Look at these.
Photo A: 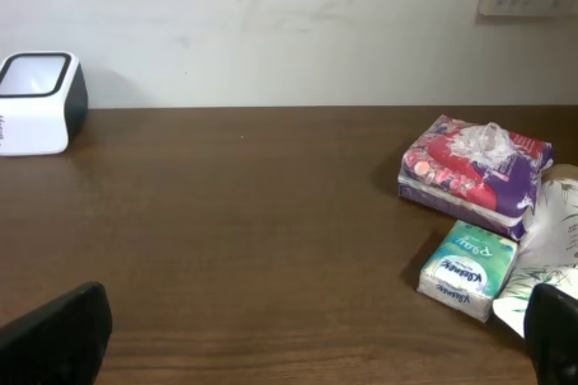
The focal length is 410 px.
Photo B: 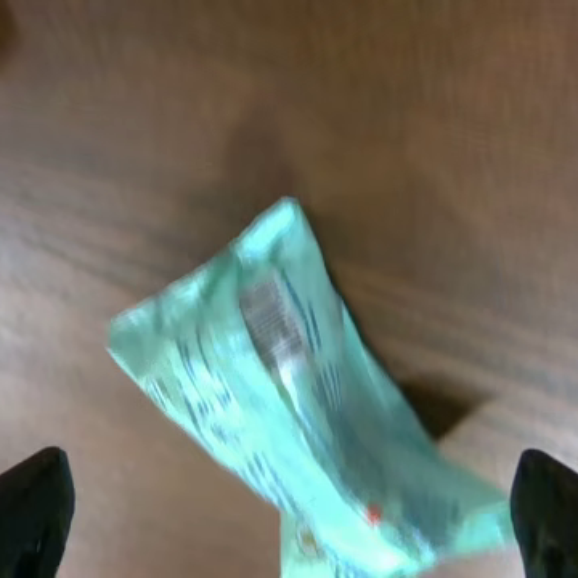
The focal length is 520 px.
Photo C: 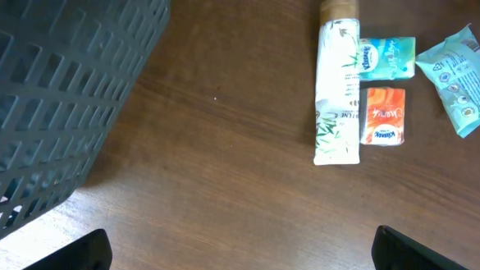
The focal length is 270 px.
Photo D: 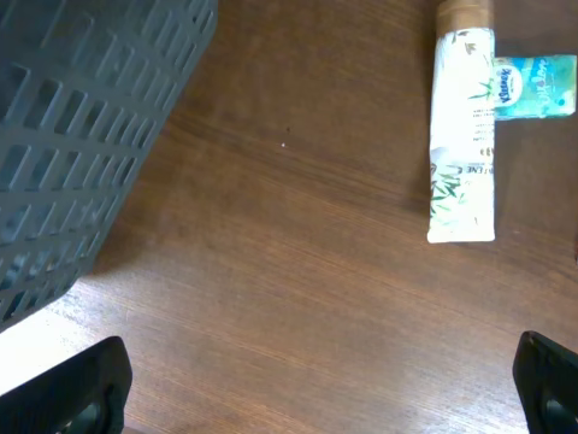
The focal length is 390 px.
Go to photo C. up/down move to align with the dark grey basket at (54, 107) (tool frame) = 0.5 centimetres up
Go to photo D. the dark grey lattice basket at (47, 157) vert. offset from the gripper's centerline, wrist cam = 0.5 centimetres up
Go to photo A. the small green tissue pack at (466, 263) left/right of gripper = Right
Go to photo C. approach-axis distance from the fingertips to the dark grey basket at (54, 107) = 14.4 centimetres
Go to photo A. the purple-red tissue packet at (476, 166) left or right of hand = Right
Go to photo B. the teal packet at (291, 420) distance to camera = 12.1 centimetres
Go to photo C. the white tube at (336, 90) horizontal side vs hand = Right
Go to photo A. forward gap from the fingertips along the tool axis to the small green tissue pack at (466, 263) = 18.2 centimetres
